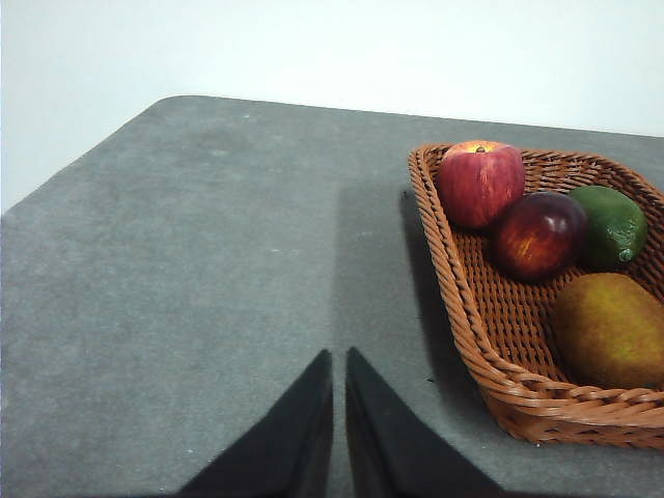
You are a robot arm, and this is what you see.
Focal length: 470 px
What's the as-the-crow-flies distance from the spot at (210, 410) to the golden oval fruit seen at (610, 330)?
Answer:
Around 21 cm
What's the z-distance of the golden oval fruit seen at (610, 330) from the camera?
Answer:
Around 25 cm
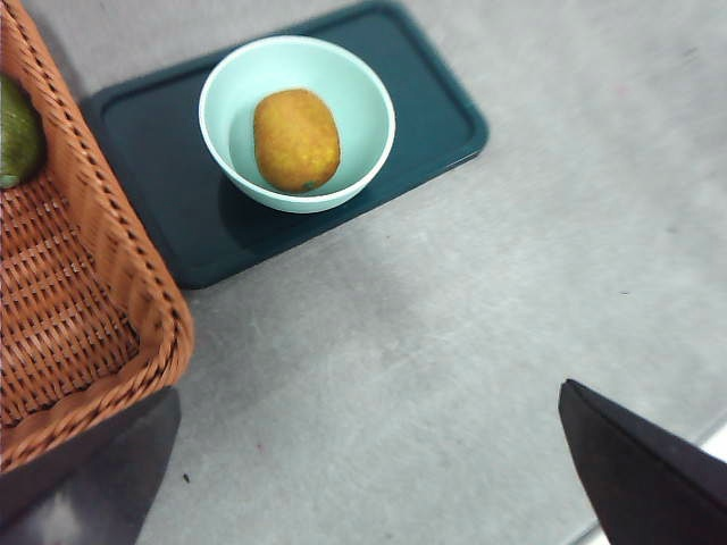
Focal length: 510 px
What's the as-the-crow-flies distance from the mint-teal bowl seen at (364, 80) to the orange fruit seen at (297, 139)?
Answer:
Around 7 cm
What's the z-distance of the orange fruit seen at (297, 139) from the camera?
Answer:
Around 33 cm
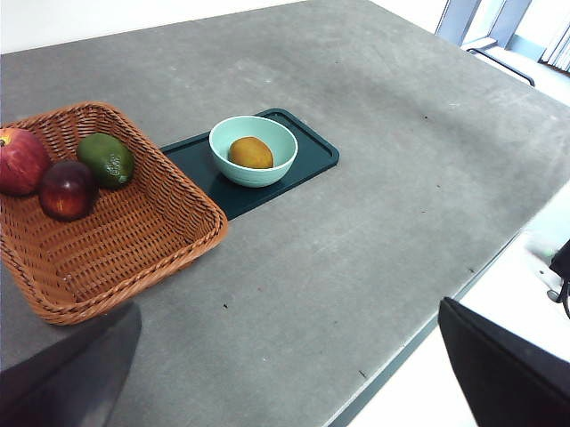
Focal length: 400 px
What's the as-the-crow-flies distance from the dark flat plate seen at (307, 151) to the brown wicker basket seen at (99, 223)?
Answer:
Around 32 cm
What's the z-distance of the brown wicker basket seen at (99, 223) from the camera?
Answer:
Around 47 cm
